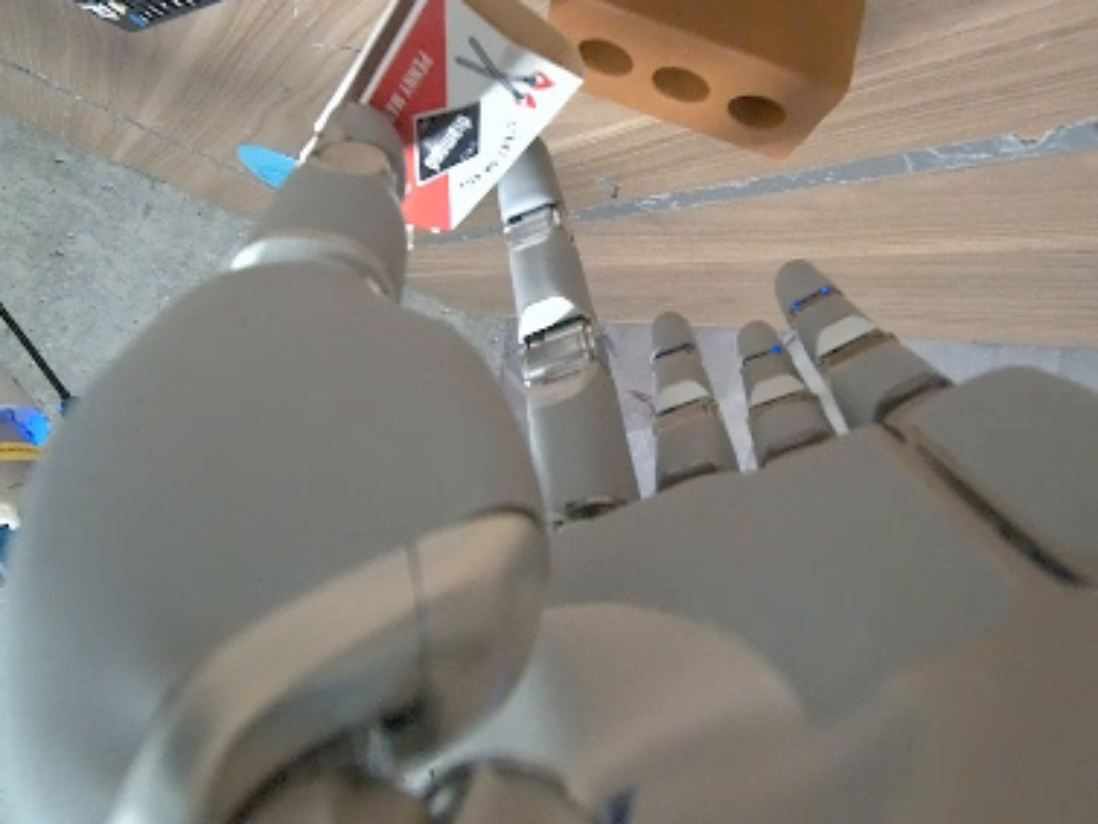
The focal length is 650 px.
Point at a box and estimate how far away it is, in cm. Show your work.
Location: (449, 91)
Edge pixels: (369, 39), (520, 159)
Size in pixels = √((520 - 369)² + (159 - 39)²) = 193 px
Physical size ≈ 3.6 cm
Depth = focal length × physical size / size in pixels = 650 × 3.6 / 193 = 12.1 cm
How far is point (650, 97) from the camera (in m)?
0.238
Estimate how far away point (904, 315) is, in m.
0.493
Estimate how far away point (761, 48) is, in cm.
20.5
